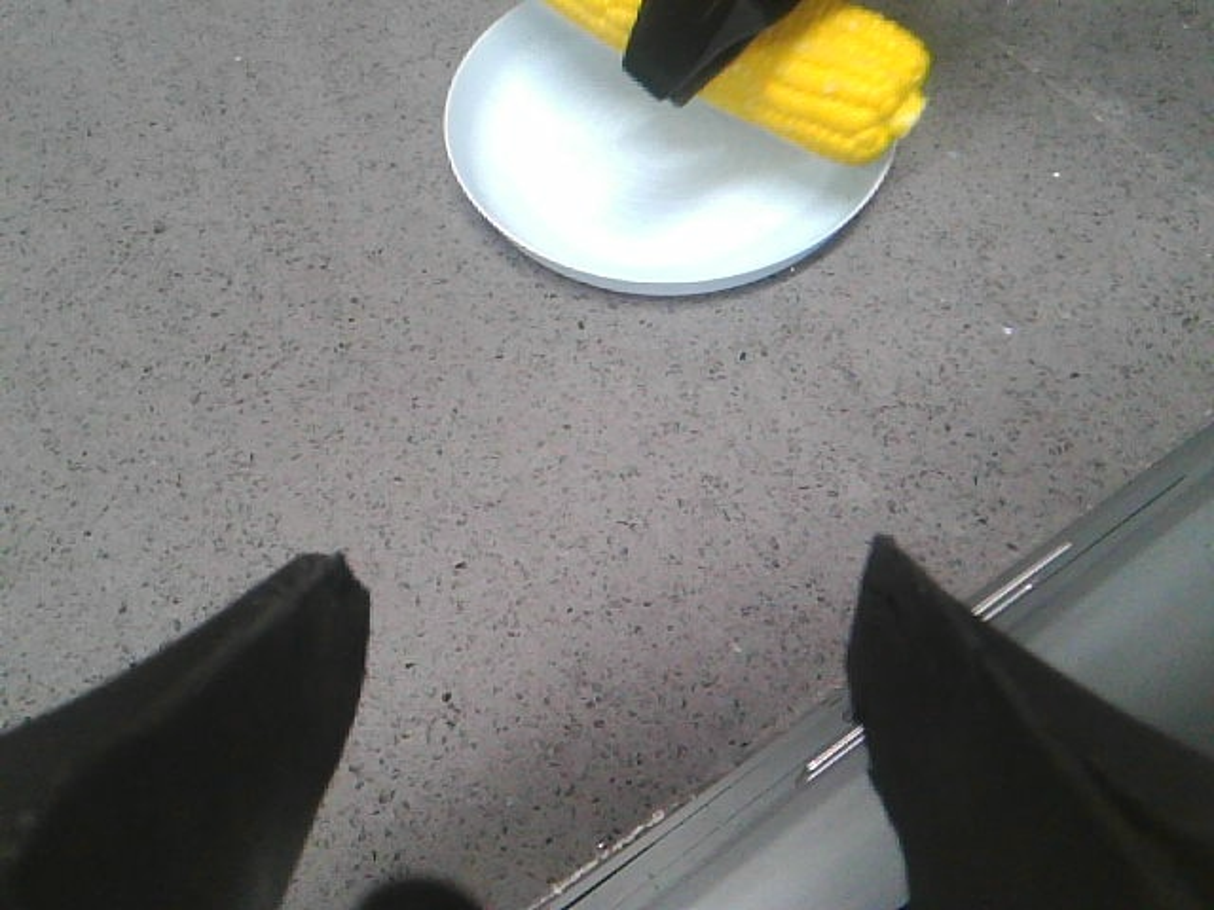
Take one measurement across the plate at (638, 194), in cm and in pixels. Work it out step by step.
Actual size ≈ 16.6 cm
Edge pixels: (448, 94), (815, 249)
Size in the image = sqrt((815 - 448)^2 + (249 - 94)^2) = 398 px
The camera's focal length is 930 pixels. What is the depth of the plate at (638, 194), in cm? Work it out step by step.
Distance from the camera = focal length * actual size / size in the image = 930 * 16.6 / 398 = 38.8 cm
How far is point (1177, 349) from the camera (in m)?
0.333
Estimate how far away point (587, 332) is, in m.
0.349
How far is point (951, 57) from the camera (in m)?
0.414
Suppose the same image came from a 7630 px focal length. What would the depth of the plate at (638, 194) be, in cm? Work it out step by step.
Distance from the camera = focal length * actual size / size in the image = 7630 * 16.6 / 398 = 318.2 cm
